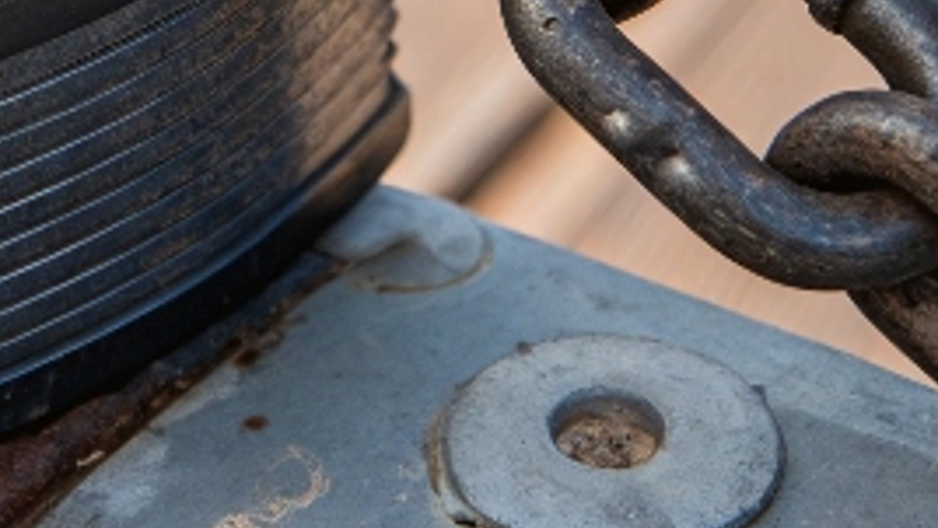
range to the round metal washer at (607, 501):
250 millimetres
